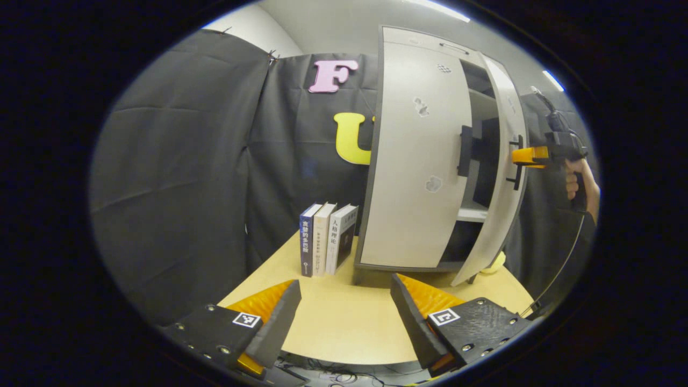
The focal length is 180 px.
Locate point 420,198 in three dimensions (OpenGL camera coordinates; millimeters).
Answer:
(210, -7, -434)

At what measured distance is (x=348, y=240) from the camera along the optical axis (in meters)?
0.684

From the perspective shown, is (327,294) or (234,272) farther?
(234,272)

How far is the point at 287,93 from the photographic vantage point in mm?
890

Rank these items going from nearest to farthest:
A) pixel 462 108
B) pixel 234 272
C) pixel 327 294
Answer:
1. pixel 462 108
2. pixel 327 294
3. pixel 234 272

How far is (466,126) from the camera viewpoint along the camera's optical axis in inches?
13.90

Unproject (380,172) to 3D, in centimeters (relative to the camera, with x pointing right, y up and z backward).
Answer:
(9.8, 6.9, -44.1)

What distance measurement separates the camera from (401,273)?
639 mm

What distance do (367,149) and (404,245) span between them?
2.118 ft

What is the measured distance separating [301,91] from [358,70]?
404 mm

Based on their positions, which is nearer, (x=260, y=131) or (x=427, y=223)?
(x=427, y=223)

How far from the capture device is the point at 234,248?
841mm

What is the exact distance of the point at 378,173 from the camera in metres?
0.443

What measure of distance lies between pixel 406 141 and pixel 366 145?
0.538m

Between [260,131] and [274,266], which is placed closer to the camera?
[274,266]

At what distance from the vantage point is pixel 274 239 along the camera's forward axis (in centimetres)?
105.1

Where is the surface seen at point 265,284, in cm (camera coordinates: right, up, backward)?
(-28.5, -37.0, -51.0)

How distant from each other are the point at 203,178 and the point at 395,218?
0.855 m

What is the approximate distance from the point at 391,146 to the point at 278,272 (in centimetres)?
65.6

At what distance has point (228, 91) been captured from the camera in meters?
0.604

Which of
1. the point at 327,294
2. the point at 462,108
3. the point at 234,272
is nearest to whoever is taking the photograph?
the point at 462,108

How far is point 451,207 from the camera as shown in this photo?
42.2cm

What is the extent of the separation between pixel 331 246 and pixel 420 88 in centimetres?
65.3
